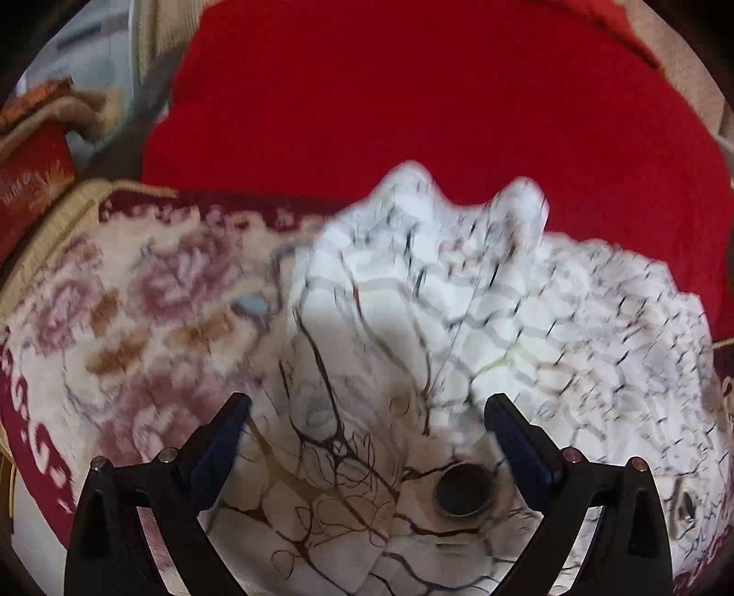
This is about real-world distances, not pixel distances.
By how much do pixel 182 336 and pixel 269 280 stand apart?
0.092 m

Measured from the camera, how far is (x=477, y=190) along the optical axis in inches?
13.61

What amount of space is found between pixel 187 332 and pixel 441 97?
450 millimetres

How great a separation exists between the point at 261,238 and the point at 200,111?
400 mm

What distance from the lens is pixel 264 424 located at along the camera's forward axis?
151 mm

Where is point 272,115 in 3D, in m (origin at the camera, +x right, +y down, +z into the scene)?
(-0.159, -0.338, 0.368)

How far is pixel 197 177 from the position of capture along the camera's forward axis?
15.86 inches

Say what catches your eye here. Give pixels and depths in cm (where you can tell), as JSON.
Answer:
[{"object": "floral blanket", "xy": [138, 298], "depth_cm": 22.5}, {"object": "red cloth", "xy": [412, 92], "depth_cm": 32.6}, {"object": "white patterned garment", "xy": [412, 321]}]

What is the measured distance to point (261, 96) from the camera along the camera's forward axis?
35.9 centimetres

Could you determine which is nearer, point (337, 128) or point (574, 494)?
point (574, 494)

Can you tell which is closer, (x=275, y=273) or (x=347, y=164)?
(x=275, y=273)

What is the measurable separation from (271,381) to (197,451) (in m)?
0.105

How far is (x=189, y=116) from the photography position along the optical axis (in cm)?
38.1

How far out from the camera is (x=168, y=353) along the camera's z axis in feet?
0.611

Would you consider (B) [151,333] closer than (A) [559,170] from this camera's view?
Yes

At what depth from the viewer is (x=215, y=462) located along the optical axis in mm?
74

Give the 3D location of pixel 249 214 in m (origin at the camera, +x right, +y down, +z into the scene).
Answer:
(-0.148, -0.128, 0.321)

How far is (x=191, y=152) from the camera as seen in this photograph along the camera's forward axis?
1.305 feet
